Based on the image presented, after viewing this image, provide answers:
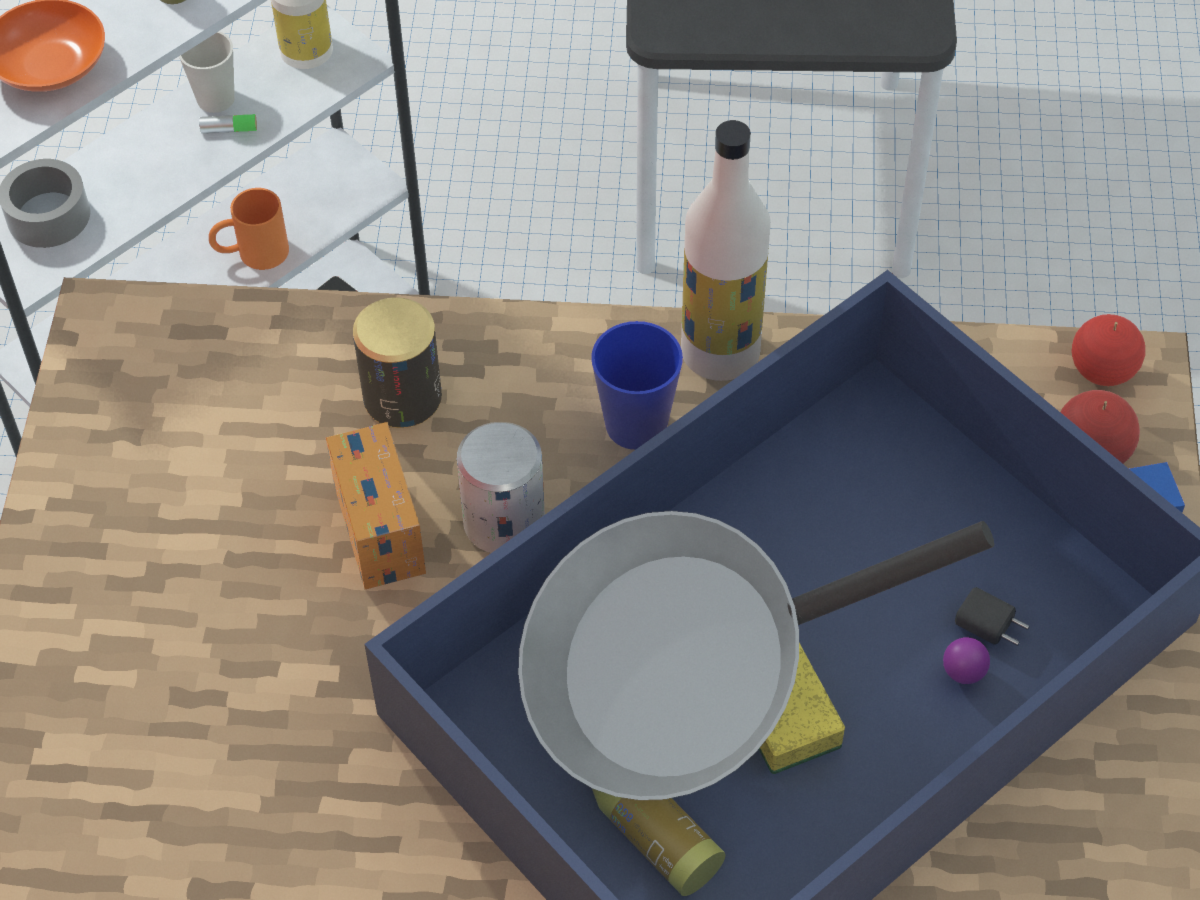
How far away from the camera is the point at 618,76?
364.5 centimetres

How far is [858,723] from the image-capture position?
6.438 ft

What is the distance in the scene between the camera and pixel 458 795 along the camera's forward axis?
1910 millimetres

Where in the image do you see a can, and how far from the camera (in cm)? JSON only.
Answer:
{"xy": [499, 483], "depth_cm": 197.8}

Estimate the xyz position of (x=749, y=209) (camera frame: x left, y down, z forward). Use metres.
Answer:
(-0.131, -0.210, 2.008)

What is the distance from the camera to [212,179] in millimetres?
2860

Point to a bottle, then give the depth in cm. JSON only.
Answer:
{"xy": [665, 839], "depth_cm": 185.1}

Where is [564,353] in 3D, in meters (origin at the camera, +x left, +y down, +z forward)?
(0.034, -0.092, 2.196)

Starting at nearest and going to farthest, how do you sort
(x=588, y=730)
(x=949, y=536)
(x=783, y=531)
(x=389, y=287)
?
(x=949, y=536), (x=588, y=730), (x=783, y=531), (x=389, y=287)

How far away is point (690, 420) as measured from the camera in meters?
2.002

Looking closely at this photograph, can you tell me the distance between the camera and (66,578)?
6.744 feet

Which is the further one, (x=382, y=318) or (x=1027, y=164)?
(x=1027, y=164)

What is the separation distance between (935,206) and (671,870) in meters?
1.841

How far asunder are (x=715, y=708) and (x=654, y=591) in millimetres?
116

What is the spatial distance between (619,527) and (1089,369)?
1.682ft

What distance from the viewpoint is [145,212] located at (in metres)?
2.830

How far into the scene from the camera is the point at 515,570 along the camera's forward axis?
6.412 feet

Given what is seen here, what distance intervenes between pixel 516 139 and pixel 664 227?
29.0 centimetres
